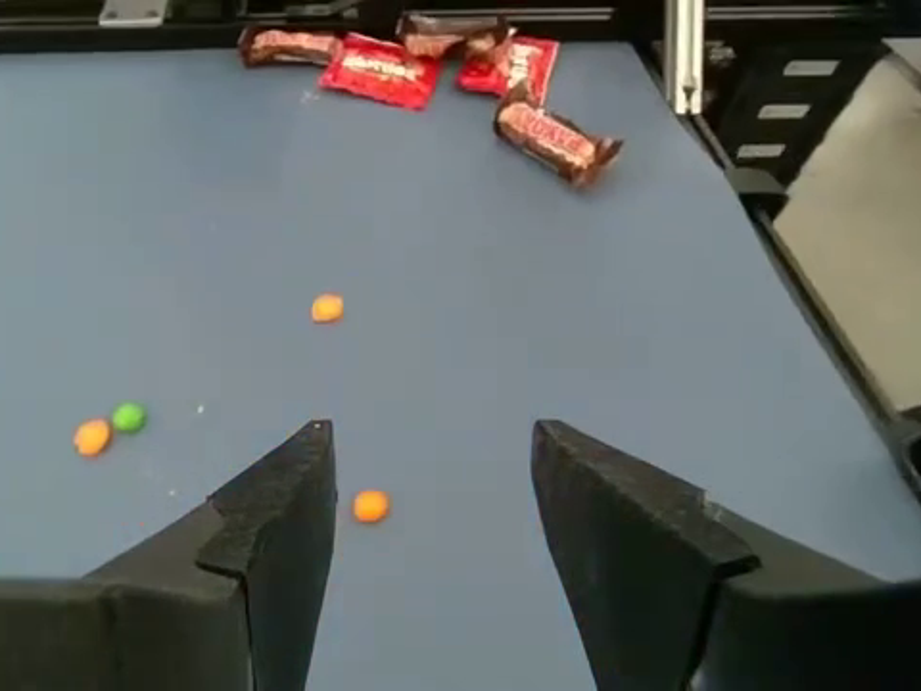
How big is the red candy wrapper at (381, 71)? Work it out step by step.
Actual size ≈ 8.2 cm
Opposite edges: (332, 59), (435, 84)
Size in pixels = √((435 - 332)² + (84 - 59)²) = 106 px
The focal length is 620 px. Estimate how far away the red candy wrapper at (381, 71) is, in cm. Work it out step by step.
Depth = focal length × actual size / size in pixels = 620 × 8.2 / 106 = 48.0 cm
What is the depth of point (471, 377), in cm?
31.9
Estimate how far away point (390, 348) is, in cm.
32.9
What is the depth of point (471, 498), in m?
0.280
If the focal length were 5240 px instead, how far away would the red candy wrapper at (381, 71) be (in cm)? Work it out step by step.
Depth = focal length × actual size / size in pixels = 5240 × 8.2 / 106 = 405.4 cm
